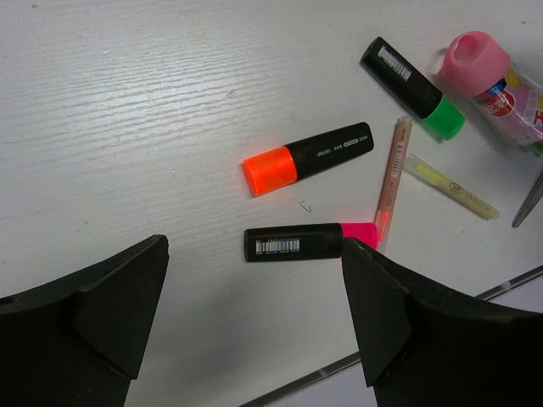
**How wide do my fingers need to spread to hold the orange-capped marker @ <287, 164>?
1: 15 mm 2: 26 mm**
2

**Between the orange-capped marker @ <287, 164> and the green cap @ <445, 120>, how far is it?
1: 232 mm 2: 150 mm 3: 559 mm 4: 360 mm**
2

**What's the camera's distance to the orange-capped marker @ <287, 164>?
1: 109 mm 2: 232 mm**
2

